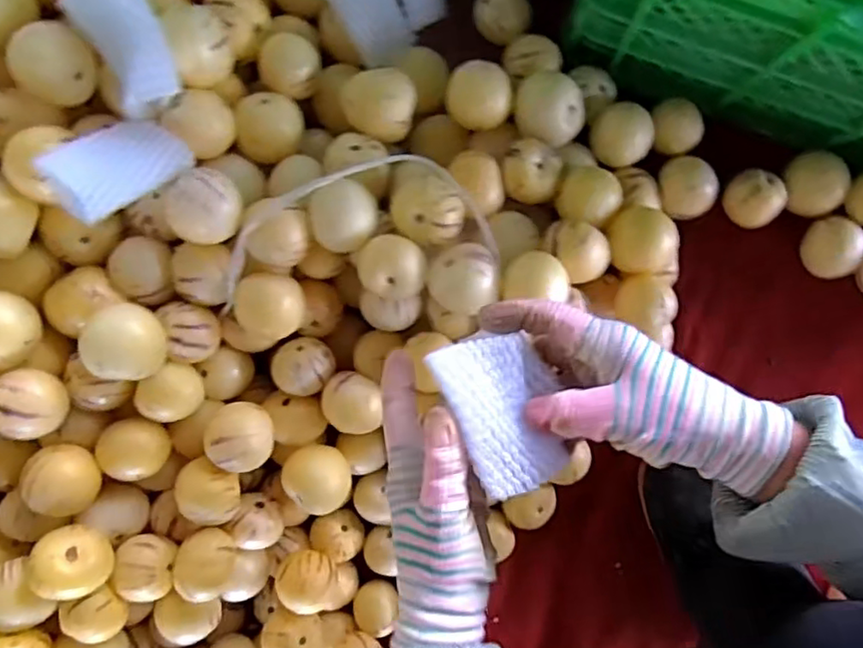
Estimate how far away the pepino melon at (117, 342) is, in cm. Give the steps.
Edges: (77, 343), (167, 343)
Actual size: about 6.4 cm
Apparent size = 167 - 77 = 90 px
Focal length: about 640 px
Distance = focal length * actual size / apparent size = 640 * 6.4 / 90 = 45.5 cm
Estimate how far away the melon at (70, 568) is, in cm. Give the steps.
Edges: (27, 563), (114, 563)
Actual size: about 6.4 cm
Apparent size = 114 - 27 = 87 px
Distance = focal length * actual size / apparent size = 640 * 6.4 / 87 = 47.1 cm
